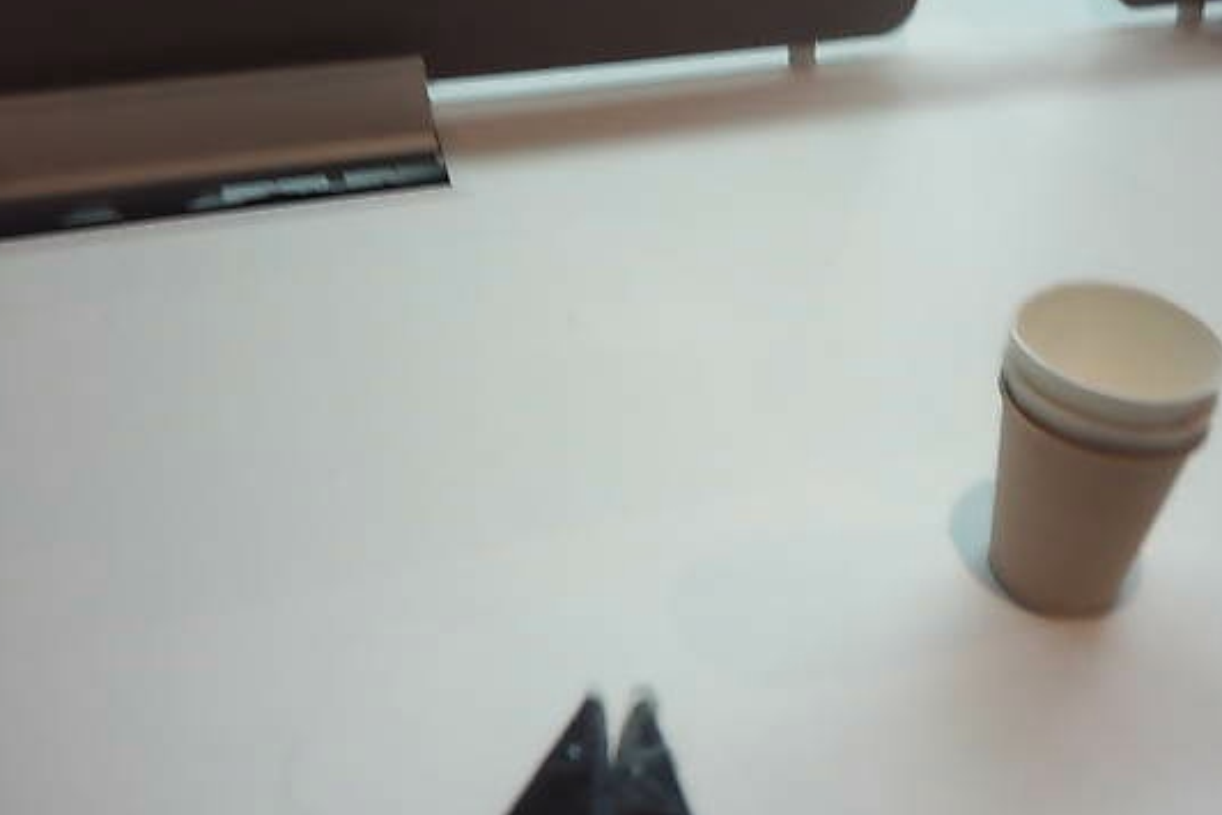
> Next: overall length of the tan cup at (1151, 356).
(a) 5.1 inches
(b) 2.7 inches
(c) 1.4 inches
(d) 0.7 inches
a
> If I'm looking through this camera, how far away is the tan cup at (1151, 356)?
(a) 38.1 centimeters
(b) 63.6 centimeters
a
